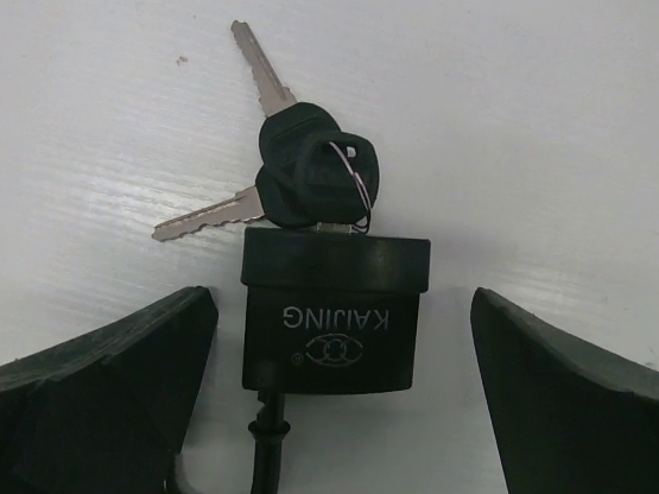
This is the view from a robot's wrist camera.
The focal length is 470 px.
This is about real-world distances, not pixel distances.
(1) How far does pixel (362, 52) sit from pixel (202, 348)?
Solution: 11.3 cm.
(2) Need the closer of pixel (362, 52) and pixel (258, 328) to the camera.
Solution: Pixel (258, 328).
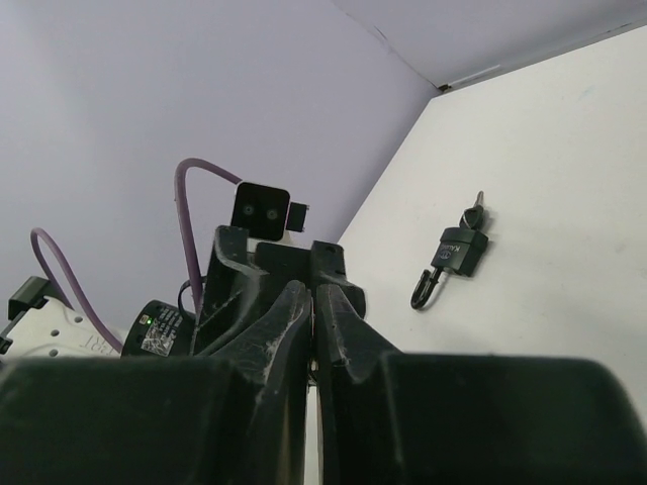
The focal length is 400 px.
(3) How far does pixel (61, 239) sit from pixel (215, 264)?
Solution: 69.7 cm.
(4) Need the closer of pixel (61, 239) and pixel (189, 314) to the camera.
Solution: Pixel (189, 314).
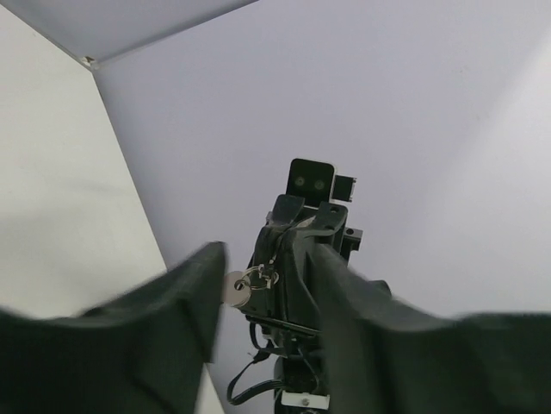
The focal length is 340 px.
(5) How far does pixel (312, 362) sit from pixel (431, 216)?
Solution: 43.4 cm.
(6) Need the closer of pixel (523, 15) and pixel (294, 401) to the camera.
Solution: Pixel (294, 401).
